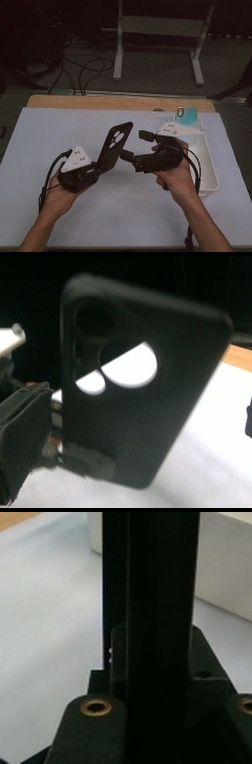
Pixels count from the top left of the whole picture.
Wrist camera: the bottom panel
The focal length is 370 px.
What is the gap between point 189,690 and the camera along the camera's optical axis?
7.8 cm

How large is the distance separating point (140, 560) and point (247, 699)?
0.122 feet

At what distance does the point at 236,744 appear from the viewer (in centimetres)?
6.8

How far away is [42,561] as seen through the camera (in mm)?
407

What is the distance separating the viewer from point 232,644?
32.5 cm

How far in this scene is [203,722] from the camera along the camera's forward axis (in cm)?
8.0

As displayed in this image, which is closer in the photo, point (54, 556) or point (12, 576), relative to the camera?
point (12, 576)

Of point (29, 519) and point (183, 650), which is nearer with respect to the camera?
point (183, 650)

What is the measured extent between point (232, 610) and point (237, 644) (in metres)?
0.039

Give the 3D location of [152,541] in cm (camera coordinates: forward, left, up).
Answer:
(6.4, -0.5, 1.7)

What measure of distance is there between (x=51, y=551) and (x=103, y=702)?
0.375 meters

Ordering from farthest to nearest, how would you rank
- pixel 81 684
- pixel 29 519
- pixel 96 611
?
pixel 29 519, pixel 96 611, pixel 81 684

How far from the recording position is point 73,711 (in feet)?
0.240

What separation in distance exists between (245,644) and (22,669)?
194 mm

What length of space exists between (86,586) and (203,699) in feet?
1.016

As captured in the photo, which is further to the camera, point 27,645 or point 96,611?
point 96,611

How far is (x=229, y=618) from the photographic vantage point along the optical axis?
35.0cm

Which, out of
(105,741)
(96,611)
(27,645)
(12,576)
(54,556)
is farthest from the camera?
(54,556)

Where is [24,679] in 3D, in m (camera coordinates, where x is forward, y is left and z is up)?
(0.285, 0.080, -0.032)

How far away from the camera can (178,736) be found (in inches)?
3.02

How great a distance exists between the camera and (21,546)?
42.9 centimetres

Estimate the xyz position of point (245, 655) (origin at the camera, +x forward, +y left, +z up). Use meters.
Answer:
(0.315, -0.103, -0.015)

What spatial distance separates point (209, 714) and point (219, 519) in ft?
0.835
